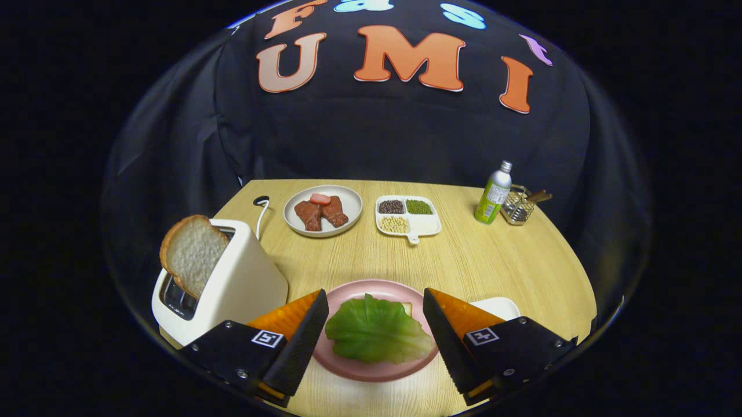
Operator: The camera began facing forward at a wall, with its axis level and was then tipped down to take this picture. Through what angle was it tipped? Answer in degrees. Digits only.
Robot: 38
